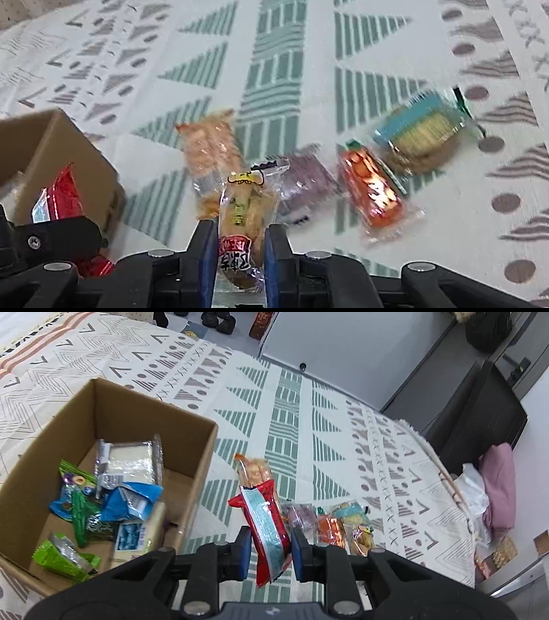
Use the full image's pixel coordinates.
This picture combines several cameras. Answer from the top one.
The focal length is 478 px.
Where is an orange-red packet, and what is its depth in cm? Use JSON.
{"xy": [373, 193], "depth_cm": 26.2}
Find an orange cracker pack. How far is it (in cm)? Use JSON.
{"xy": [210, 144], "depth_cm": 33.5}
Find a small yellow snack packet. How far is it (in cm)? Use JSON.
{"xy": [243, 215], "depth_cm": 13.2}
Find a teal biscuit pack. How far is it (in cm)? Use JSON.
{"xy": [418, 134], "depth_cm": 27.9}
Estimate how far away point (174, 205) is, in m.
0.334
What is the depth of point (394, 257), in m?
0.245
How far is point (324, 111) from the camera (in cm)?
34.8
